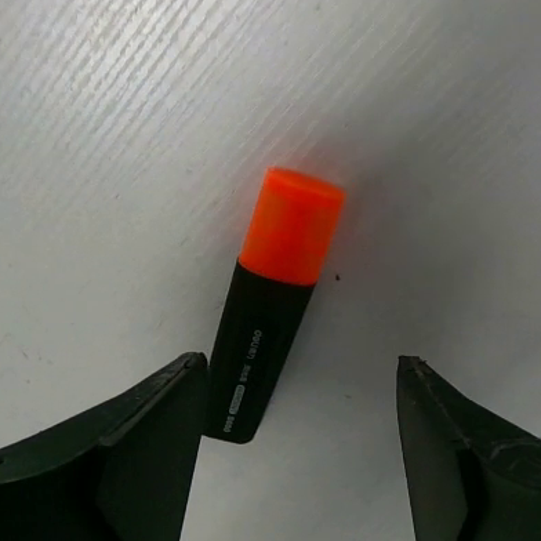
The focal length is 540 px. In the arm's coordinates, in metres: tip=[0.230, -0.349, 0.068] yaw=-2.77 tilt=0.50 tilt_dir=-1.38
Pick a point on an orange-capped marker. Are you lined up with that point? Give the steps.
Orange-capped marker: at (294, 221)
Spot straight below the gripper: (293, 313)
Gap right in the image ≈ 0.001 m
Gap up in the image ≈ 0.033 m
Image right, in the arm's axes = (cos(yaw), sin(yaw)) = (cos(-2.77), sin(-2.77)) = (-0.932, -0.363)
Image up, in the arm's axes = (-sin(yaw), cos(yaw)) = (0.363, -0.932)
Move = gap right × image right + gap up × image up = 0.001 × (-0.932, -0.363) + 0.033 × (0.363, -0.932) = (0.011, -0.031) m
New position = tip + move = (0.230, -0.349) + (0.011, -0.031) = (0.241, -0.380) m
Distance to move = √(0.011² + (-0.031)²) = 0.033 m
Lined up (within 0.02 m)? 0.033 ≥ 0.02, so no
